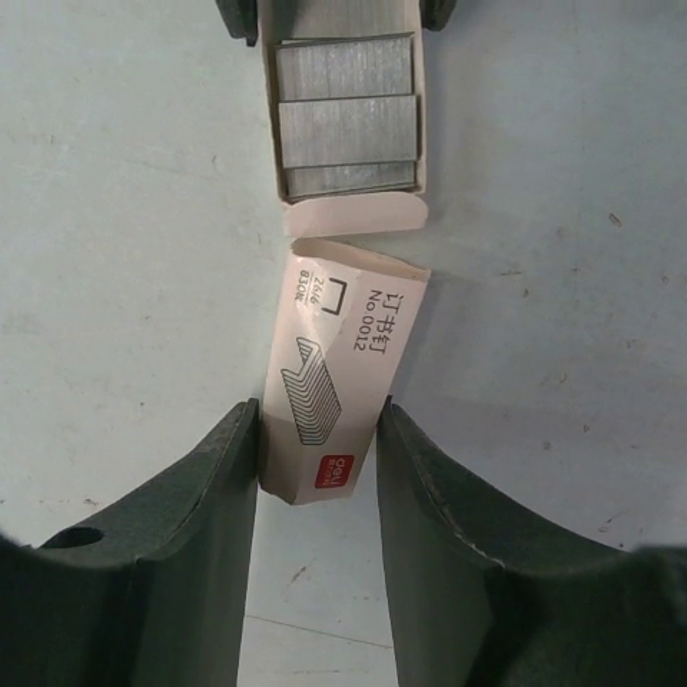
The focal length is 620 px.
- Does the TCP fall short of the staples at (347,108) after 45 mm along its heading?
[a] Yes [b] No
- [b]
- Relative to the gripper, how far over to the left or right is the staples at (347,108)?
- 7 mm right
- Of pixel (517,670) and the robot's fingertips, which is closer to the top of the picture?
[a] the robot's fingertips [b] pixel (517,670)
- [a]
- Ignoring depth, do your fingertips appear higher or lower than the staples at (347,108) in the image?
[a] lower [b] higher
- [a]
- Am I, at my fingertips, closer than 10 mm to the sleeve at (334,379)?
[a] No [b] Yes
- [a]
